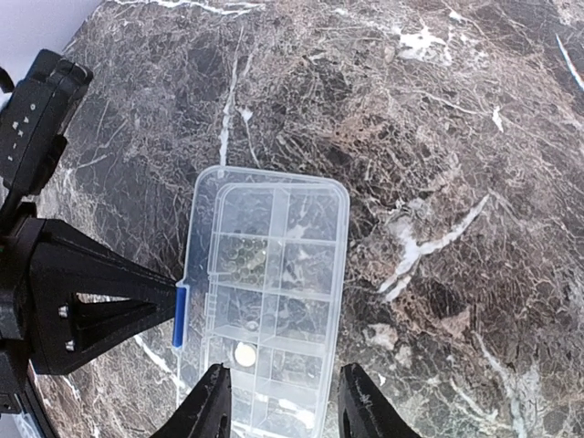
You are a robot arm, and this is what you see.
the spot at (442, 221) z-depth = 5 inches
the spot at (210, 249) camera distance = 7 inches
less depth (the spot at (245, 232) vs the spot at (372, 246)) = the spot at (372, 246)
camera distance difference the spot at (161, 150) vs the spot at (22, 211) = 3 inches
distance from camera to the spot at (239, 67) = 7 inches
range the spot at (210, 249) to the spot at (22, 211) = 4 inches
